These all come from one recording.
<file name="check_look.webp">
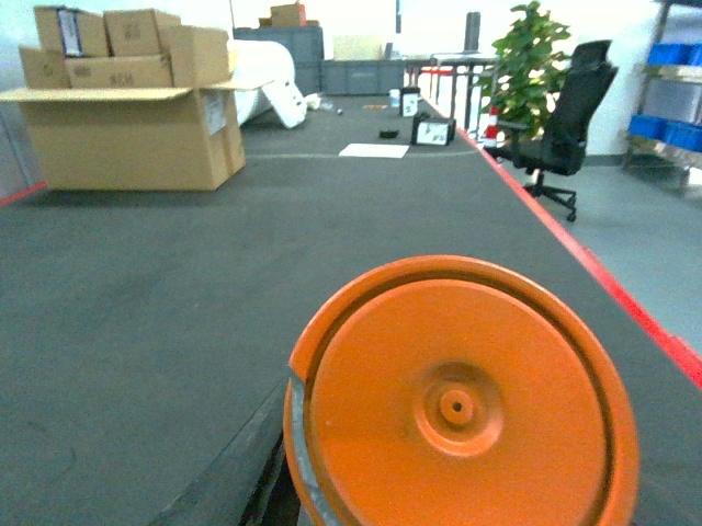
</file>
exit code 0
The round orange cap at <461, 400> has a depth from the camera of 0.067 m.
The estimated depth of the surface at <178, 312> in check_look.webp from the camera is 0.640 m.
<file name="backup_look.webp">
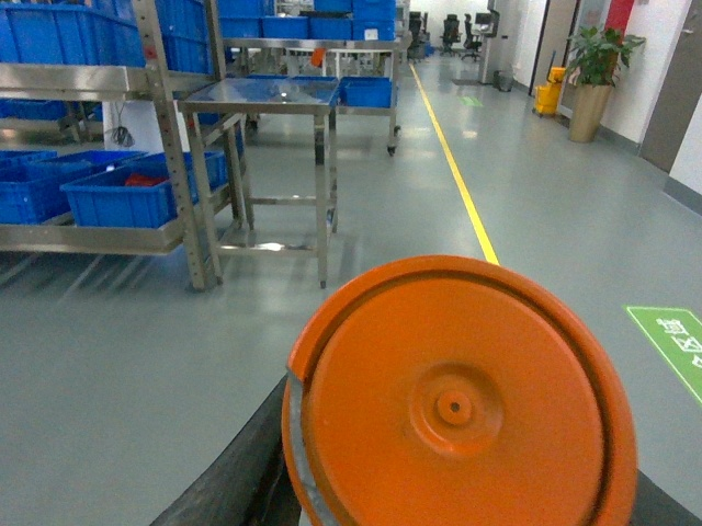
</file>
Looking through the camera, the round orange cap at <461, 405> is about 0.067 m away.
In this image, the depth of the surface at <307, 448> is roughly 0.067 m.
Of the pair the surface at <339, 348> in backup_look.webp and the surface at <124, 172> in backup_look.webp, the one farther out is the surface at <124, 172> in backup_look.webp.
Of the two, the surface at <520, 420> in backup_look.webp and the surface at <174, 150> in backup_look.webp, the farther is the surface at <174, 150> in backup_look.webp.
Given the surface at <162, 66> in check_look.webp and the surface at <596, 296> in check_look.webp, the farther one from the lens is the surface at <162, 66> in check_look.webp.
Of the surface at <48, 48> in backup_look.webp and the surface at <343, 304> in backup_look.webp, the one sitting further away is the surface at <48, 48> in backup_look.webp.
